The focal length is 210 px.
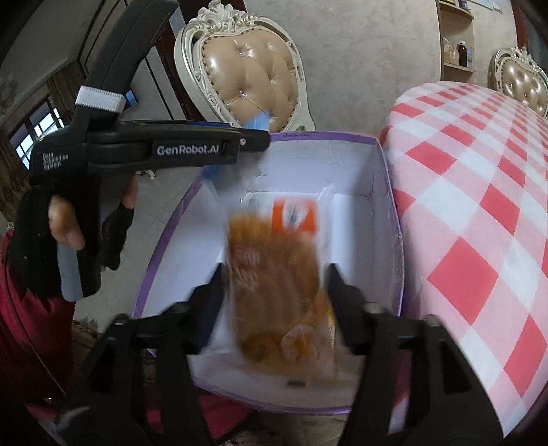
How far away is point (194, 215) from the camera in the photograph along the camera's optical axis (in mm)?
263

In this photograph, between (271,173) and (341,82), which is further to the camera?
(341,82)

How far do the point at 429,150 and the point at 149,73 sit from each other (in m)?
2.15

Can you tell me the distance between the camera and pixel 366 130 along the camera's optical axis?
3.357 feet

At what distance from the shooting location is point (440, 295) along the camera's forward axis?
10.0 cm

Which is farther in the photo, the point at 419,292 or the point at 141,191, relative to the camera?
the point at 141,191

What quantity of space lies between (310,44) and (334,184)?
3.023 feet

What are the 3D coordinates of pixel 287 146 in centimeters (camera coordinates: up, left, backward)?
(9.9, -1.5, -29.9)

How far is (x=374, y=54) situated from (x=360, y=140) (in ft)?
2.76

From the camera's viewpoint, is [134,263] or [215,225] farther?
[134,263]

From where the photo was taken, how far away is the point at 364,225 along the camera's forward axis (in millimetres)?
285

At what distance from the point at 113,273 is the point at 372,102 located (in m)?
2.02

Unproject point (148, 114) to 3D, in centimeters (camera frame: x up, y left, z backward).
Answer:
(107.5, 139.2, -178.3)

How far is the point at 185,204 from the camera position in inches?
9.83

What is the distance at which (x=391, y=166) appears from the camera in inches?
7.82

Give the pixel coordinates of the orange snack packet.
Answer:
(277, 281)

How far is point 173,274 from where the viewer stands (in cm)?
22.7

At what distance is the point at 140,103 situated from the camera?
5.564ft
